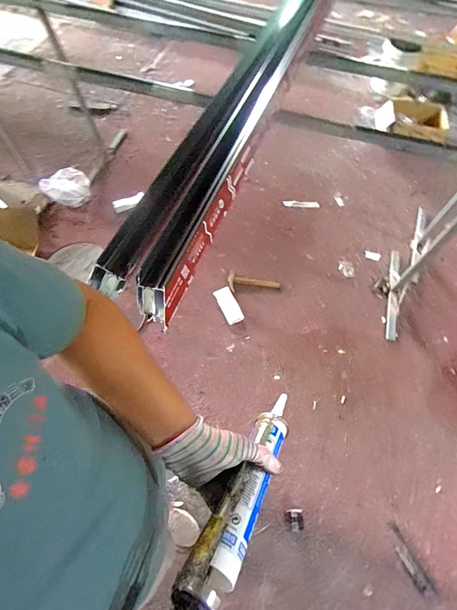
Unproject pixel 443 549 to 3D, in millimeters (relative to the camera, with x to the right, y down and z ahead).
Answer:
(885, 1006, 1294)

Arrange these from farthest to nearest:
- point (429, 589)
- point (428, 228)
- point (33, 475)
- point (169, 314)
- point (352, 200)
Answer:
point (352, 200), point (428, 228), point (429, 589), point (169, 314), point (33, 475)

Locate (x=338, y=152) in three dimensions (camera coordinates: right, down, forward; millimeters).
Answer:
(799, -1108, 2286)

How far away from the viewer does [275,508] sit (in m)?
1.327

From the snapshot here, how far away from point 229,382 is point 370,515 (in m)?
0.839

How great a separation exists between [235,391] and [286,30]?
159.2 centimetres

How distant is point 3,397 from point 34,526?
0.280 ft

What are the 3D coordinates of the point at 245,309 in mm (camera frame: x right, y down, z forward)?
(98, 27, 1775)

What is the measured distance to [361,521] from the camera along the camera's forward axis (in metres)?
1.349

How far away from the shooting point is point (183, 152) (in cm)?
91.3

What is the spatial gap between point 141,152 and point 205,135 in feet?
5.600

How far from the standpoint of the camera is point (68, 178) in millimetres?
2070

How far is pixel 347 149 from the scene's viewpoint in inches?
90.56

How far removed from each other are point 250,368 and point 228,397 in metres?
0.182

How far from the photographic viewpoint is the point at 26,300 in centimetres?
25.9

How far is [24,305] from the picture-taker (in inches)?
10.00

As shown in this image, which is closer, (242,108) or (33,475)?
(33,475)

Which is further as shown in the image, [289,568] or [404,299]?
[404,299]

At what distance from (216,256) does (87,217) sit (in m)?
1.022

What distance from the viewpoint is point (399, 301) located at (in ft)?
5.884

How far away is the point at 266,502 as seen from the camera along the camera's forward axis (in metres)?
1.342

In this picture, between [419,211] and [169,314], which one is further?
[419,211]

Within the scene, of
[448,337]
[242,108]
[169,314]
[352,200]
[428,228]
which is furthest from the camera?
[352,200]
